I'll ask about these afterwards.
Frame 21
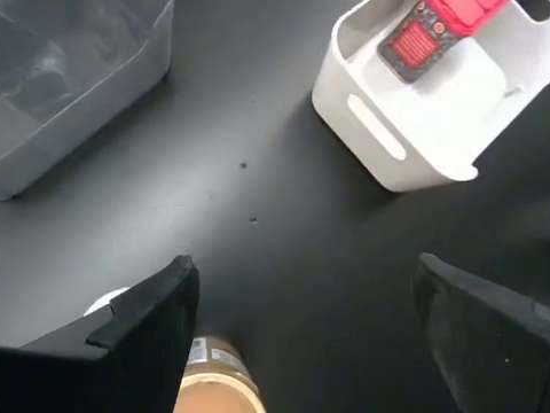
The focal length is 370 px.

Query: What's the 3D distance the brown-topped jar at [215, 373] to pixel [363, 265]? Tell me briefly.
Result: 17.9 centimetres or so.
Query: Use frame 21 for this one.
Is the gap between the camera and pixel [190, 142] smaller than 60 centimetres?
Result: yes
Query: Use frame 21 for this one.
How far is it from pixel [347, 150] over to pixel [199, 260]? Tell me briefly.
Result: Just about 15.9 centimetres.
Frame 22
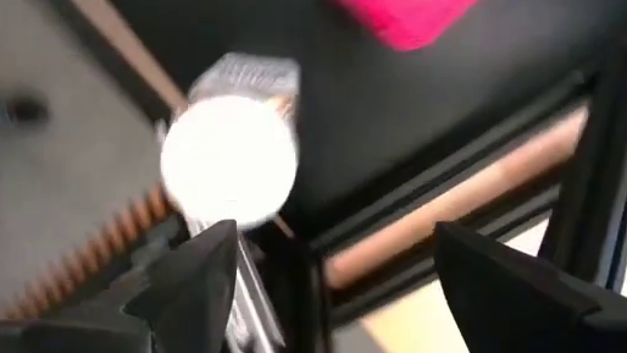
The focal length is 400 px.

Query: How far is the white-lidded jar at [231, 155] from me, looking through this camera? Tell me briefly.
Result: 13.1 centimetres or so.
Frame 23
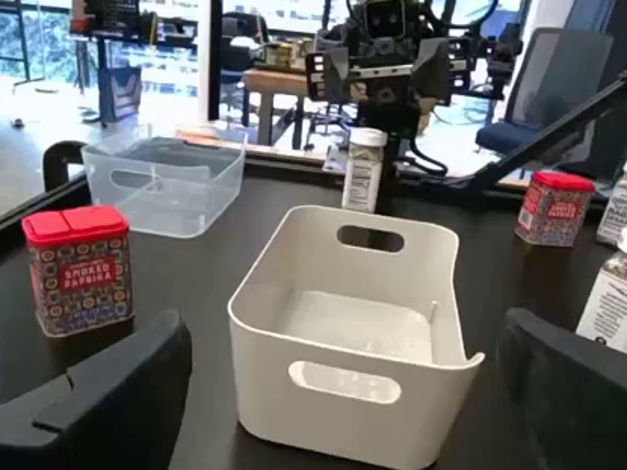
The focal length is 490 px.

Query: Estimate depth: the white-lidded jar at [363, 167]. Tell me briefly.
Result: Approximately 63.5 centimetres.
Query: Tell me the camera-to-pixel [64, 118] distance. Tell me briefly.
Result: About 391.8 centimetres from the camera.
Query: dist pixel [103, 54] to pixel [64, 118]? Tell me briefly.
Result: Looks like 72.9 centimetres.
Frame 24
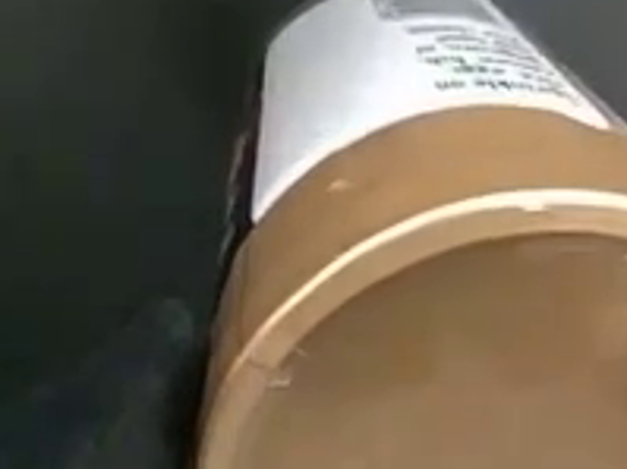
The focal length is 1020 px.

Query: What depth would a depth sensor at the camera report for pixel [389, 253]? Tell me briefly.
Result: Estimated at 8.3 centimetres.
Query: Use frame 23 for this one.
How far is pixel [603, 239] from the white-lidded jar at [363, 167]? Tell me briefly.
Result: Around 36.0 centimetres.
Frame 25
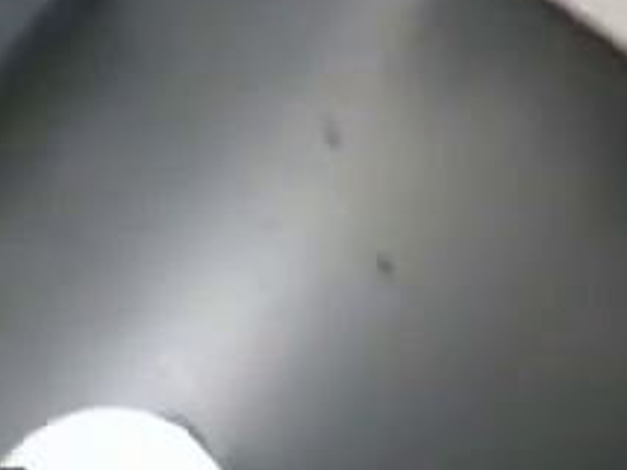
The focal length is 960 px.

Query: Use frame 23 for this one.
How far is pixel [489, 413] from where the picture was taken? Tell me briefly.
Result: Around 36.2 centimetres.
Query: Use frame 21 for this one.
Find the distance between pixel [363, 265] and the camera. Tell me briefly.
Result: Approximately 31.4 centimetres.
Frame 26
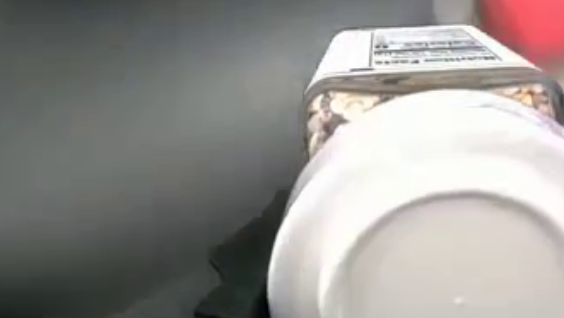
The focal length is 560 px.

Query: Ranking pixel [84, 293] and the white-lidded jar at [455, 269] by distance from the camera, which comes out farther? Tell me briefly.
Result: Pixel [84, 293] sits farther back.
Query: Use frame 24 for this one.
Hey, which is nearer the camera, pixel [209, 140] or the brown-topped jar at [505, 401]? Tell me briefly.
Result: The brown-topped jar at [505, 401].
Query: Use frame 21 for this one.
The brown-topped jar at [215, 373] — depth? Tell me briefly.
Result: It's 16.9 centimetres away.
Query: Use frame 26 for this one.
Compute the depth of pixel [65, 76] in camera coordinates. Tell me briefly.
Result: Maybe 31.9 centimetres.
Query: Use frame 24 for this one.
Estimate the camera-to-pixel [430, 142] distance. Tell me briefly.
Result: 9.5 centimetres from the camera.
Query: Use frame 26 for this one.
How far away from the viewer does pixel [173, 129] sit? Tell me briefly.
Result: About 31.6 centimetres from the camera.
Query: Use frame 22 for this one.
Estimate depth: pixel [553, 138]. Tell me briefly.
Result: 23.2 centimetres from the camera.
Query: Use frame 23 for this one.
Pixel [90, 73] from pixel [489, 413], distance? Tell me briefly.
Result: About 432.2 centimetres, straight-line.
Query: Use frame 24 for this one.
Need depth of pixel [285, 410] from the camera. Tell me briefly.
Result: Somewhere near 8.8 centimetres.
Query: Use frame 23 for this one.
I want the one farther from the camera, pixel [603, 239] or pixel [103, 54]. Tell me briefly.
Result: I think pixel [103, 54].
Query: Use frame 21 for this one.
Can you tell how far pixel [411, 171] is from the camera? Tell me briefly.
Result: 27.1 centimetres.
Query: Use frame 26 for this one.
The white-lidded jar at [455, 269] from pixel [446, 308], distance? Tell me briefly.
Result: Close to 0.5 centimetres.
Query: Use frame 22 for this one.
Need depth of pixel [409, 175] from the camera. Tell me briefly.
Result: Maybe 24.5 centimetres.
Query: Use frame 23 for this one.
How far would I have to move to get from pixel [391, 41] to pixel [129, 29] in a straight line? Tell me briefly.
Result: It's about 358.8 centimetres.
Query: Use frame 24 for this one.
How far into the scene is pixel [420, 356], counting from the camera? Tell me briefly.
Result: Somewhere near 8.7 centimetres.
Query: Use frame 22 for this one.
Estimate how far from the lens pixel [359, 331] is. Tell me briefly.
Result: Roughly 29.5 centimetres.
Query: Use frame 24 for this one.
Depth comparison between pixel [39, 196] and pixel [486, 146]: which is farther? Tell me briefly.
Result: The more distant is pixel [39, 196].
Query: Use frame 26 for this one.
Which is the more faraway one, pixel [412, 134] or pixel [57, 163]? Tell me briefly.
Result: Pixel [57, 163] is the farther one.
